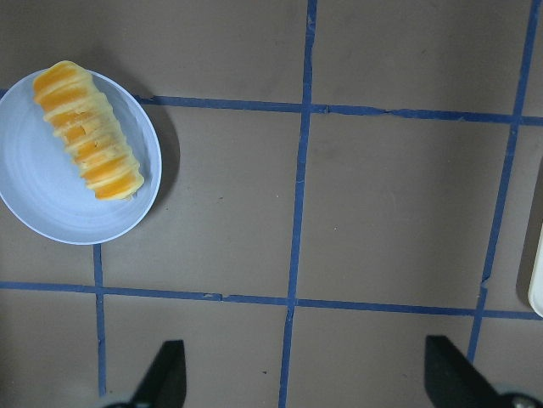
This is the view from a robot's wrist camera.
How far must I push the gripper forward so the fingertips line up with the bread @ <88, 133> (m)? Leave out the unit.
0.259

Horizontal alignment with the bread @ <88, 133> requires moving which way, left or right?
left

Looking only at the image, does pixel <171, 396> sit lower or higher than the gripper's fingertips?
lower

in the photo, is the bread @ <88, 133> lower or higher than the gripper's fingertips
higher

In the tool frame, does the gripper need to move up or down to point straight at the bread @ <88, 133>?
up

